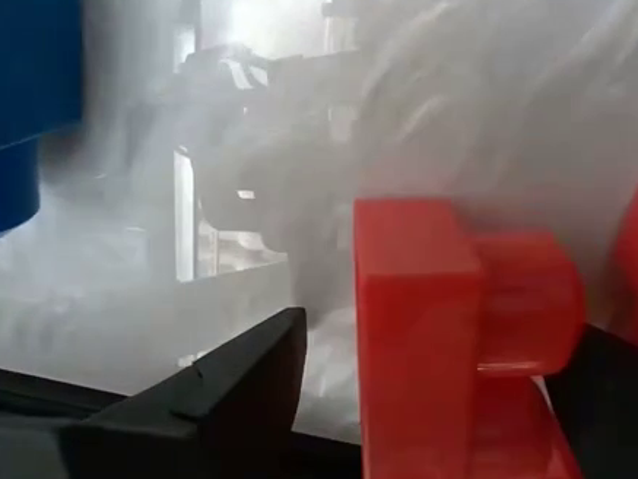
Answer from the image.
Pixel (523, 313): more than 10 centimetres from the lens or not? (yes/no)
No

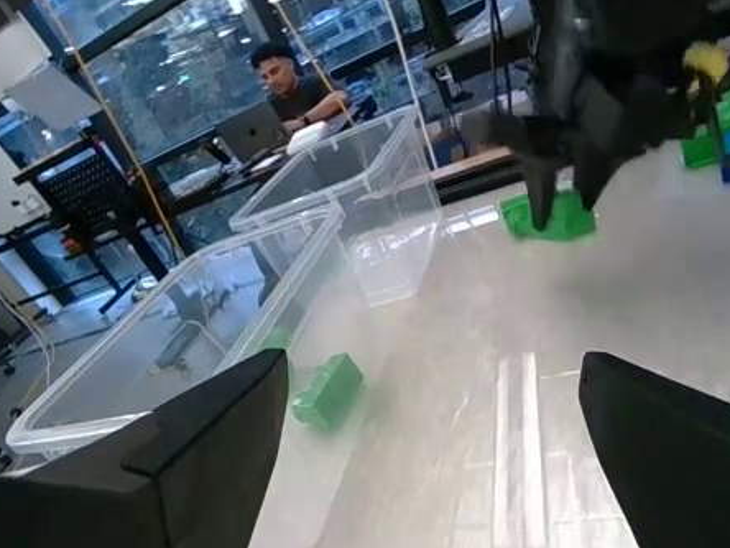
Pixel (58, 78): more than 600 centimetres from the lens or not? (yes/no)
No

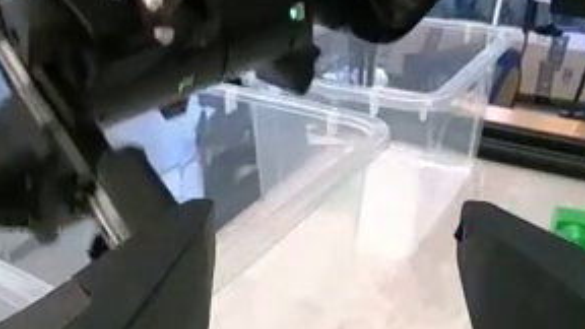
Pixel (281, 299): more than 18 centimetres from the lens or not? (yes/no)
Yes

